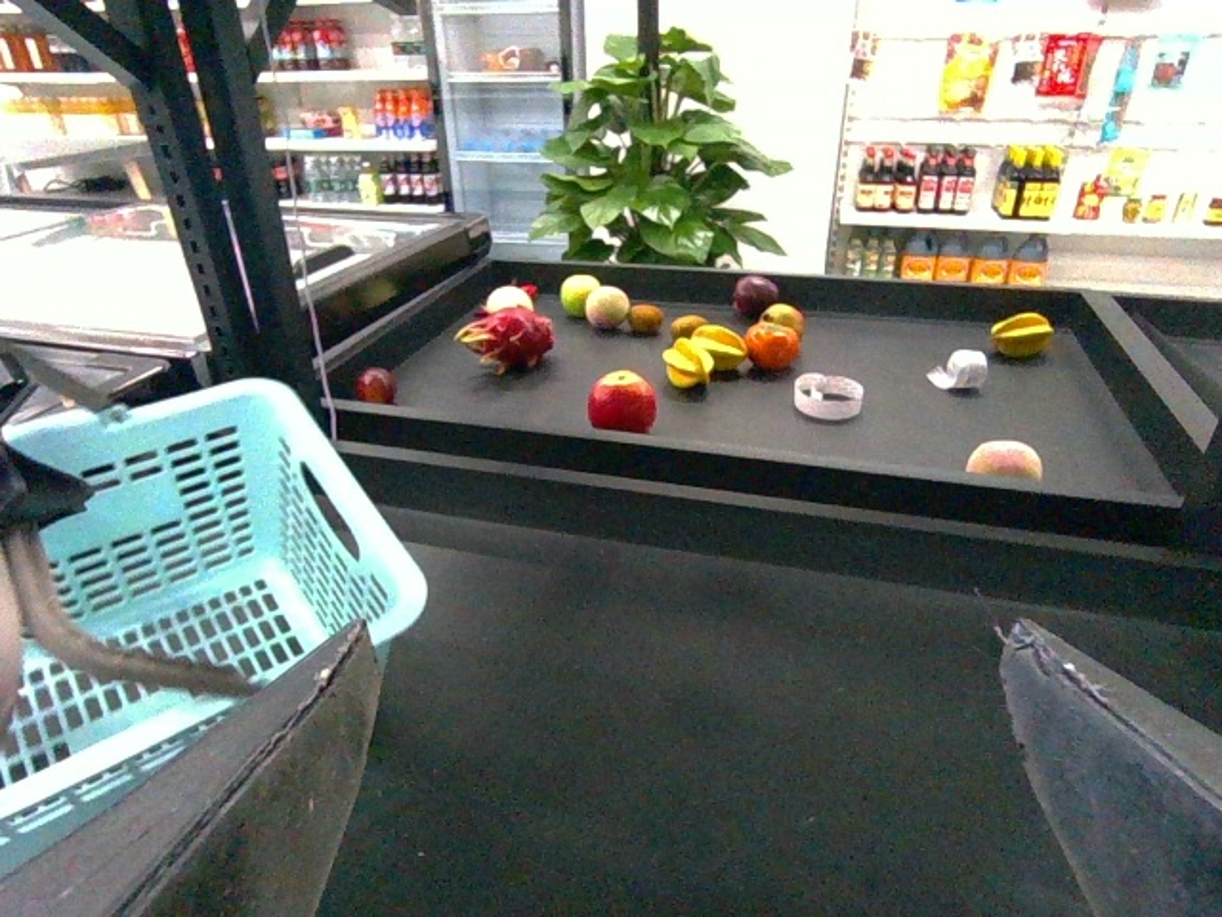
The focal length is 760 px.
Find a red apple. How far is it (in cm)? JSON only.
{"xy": [623, 402], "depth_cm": 102.1}
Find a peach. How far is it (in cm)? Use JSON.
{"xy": [1003, 463], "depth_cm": 88.3}
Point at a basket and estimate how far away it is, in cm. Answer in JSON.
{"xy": [174, 554], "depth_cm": 62.5}
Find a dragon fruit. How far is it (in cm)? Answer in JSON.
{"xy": [510, 339], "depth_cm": 120.1}
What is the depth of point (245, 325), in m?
0.899
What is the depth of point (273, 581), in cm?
65.4
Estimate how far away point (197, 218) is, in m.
0.823
